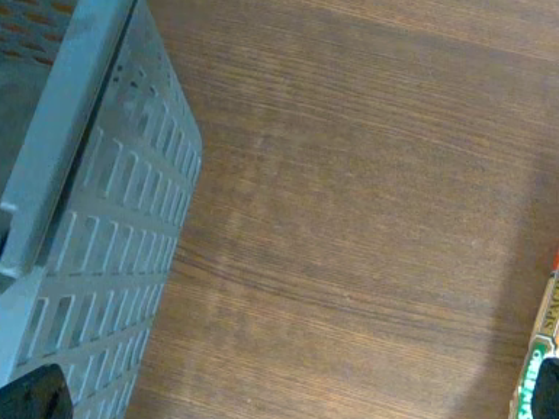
(1) depth of the spot at column 174, row 28
Solution: about 461 mm
(2) how much further is the spot at column 449, row 322 than the spot at column 154, row 31 from the cam
Solution: about 148 mm
(3) What's the depth to the spot at column 212, row 121?
Solution: about 442 mm
